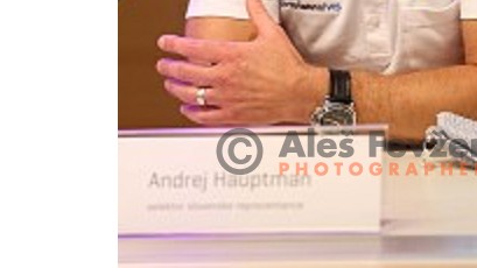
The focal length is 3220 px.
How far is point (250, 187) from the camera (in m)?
3.305
